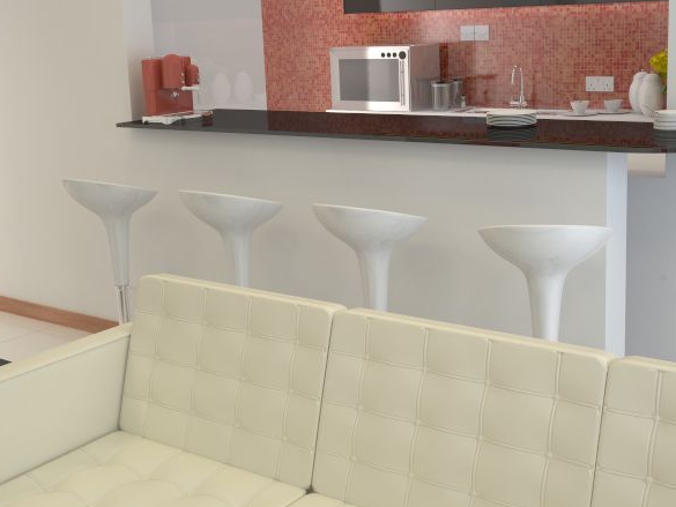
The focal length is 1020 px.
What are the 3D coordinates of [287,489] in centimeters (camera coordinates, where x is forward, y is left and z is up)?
(281, 14, -64)

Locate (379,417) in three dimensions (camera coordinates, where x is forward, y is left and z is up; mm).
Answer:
(2677, -108, -426)

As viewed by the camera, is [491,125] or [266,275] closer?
[491,125]

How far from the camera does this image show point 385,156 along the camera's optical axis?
14.1ft

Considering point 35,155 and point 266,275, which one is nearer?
point 266,275

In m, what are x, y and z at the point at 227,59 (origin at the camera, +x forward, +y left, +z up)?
(5.96, 0.65, 1.14)

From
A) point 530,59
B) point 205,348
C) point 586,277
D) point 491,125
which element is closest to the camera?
point 205,348

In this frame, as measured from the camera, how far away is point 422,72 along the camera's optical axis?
291 inches

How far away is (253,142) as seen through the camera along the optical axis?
474 centimetres

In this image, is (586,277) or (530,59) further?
(530,59)

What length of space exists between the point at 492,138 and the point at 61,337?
292 cm

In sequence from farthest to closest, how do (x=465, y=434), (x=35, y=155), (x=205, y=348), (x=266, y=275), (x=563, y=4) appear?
1. (x=563, y=4)
2. (x=35, y=155)
3. (x=266, y=275)
4. (x=205, y=348)
5. (x=465, y=434)

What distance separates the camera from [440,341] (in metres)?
2.58

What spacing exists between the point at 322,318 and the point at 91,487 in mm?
810

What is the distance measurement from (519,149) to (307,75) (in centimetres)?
472

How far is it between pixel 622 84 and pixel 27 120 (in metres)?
3.83

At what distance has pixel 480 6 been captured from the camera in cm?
694

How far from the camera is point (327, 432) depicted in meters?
2.77

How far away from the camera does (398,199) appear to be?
4.31m

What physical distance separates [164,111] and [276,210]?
109 centimetres

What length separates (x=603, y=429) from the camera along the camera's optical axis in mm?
2316

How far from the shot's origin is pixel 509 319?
4.10 meters

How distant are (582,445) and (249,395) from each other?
101 cm
